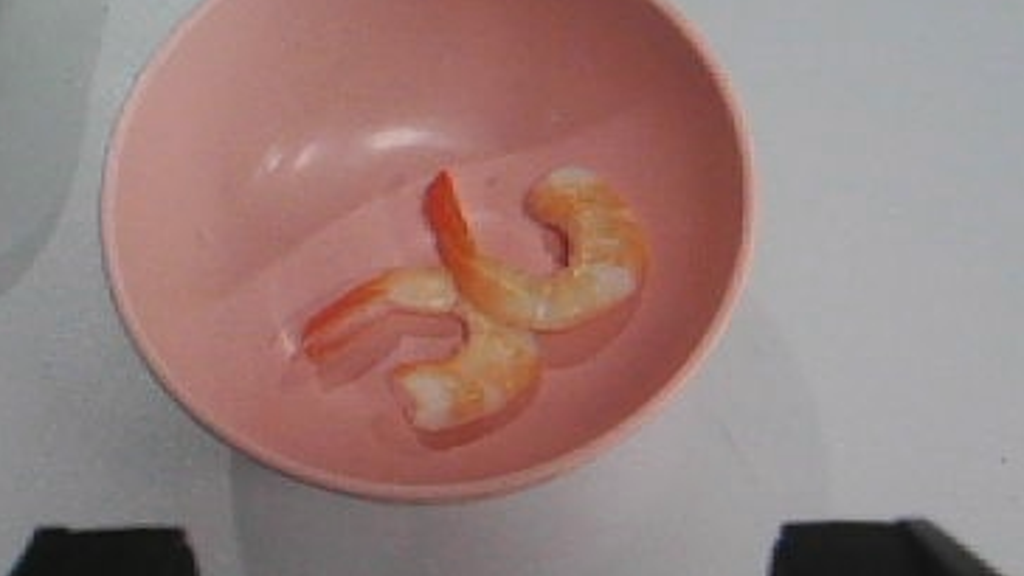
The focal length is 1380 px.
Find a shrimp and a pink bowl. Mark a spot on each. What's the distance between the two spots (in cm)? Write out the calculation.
Shrimp: pixel (578, 203), depth ≈ 32.6 cm
Pink bowl: pixel (389, 51), depth ≈ 33.0 cm
Offset in the image plane ≈ 5.8 cm
Depth offset = 33.0 - 32.6 = 0.4 cm
Distance = √(offset in the image plane² + depth offset²) = √(5.8² + 0.4²) = 5.8 cm
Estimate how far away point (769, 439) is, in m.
0.32
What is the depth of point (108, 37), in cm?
37.4
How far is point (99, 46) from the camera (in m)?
0.37
